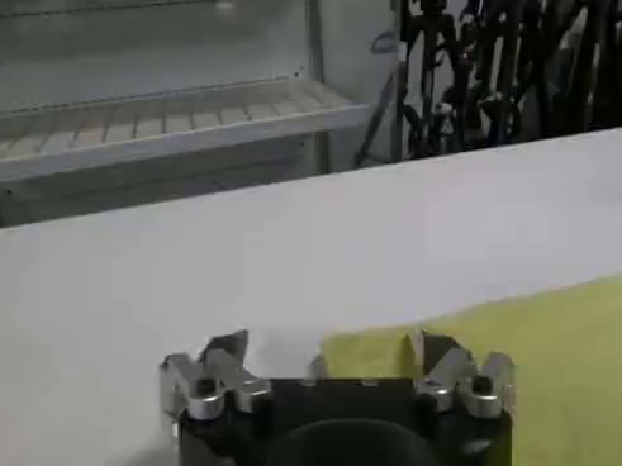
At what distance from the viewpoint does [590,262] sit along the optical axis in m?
0.29

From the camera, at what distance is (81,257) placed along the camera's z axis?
1.076 feet

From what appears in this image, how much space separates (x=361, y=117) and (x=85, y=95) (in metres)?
0.70

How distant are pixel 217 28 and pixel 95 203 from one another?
56.6cm

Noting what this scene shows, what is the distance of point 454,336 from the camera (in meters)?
0.23

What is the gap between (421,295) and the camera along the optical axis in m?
0.27

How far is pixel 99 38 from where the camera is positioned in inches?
39.26

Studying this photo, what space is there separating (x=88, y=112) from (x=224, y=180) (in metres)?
0.39

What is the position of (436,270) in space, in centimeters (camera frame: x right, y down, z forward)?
(8.6, 2.6, 28.8)

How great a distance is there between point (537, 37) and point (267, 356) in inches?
53.06

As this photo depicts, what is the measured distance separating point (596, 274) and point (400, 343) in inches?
5.86

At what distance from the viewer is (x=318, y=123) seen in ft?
2.88

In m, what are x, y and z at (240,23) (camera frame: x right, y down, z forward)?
(-0.184, -0.542, 1.081)

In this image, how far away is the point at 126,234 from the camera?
356mm

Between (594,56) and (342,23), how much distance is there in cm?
69.3

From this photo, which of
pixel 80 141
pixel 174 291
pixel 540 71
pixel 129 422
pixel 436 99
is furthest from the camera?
pixel 540 71

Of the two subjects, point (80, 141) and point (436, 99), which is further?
point (436, 99)

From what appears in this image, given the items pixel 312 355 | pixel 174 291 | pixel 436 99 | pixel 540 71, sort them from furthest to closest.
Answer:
pixel 540 71 → pixel 436 99 → pixel 174 291 → pixel 312 355

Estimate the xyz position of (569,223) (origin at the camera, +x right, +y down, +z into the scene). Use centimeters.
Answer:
(20.4, -0.7, 33.2)

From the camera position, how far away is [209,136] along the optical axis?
825mm

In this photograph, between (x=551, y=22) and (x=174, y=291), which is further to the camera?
(x=551, y=22)

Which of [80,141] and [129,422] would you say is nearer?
[129,422]

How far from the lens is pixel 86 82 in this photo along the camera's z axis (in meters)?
1.03
